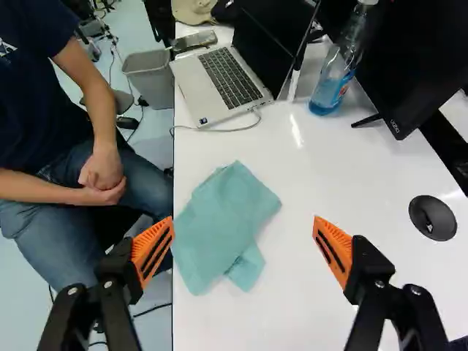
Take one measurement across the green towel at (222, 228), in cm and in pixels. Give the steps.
True size: about 24.3 cm
Edge pixels: (205, 290), (241, 164)
Apparent size = sqrt((241 - 205)^2 + (290 - 164)^2) = 131 px
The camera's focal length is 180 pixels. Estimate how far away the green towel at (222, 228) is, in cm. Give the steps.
Distance from the camera = focal length * true size / apparent size = 180 * 24.3 / 131 = 33.4 cm
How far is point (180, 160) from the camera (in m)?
0.417
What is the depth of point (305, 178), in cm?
38.2
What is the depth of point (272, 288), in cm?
29.6
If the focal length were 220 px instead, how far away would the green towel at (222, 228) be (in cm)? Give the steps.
Distance from the camera = focal length * true size / apparent size = 220 * 24.3 / 131 = 40.8 cm
